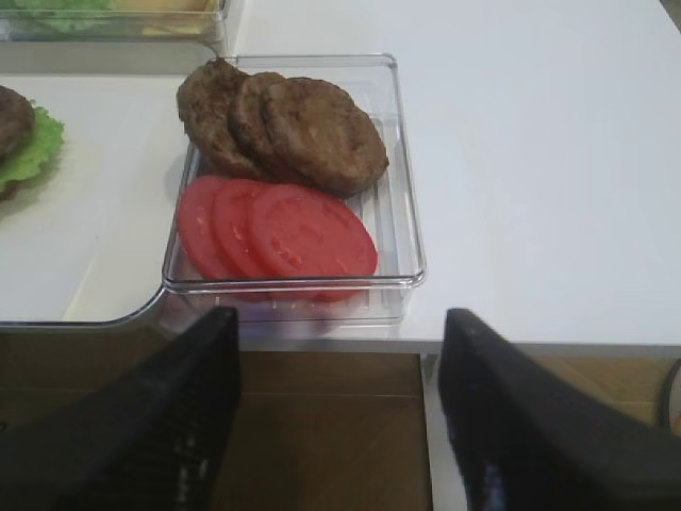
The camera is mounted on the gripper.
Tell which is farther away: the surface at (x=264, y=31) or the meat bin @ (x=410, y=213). the surface at (x=264, y=31)
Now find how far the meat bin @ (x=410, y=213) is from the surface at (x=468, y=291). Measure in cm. 6.3 cm
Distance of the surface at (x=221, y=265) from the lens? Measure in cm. 26.8 cm
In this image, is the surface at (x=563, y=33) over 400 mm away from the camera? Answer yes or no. yes
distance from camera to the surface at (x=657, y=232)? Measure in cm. 34.0 cm
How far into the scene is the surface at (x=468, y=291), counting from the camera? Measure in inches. 12.3 in
